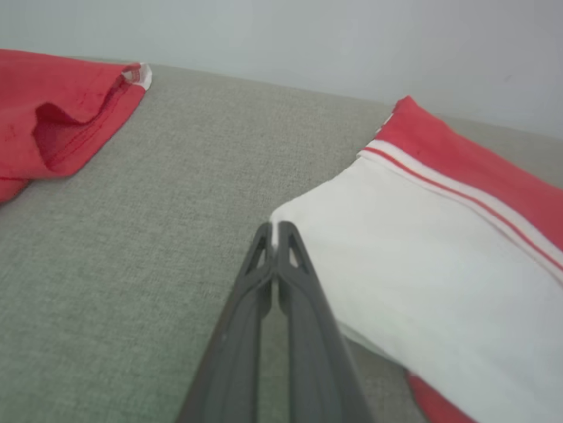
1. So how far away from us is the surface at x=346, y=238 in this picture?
It's 0.154 metres away.
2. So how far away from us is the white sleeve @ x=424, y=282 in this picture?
It's 0.146 metres away.
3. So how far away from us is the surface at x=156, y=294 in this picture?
It's 0.121 metres away.
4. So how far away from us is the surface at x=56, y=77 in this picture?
It's 0.191 metres away.
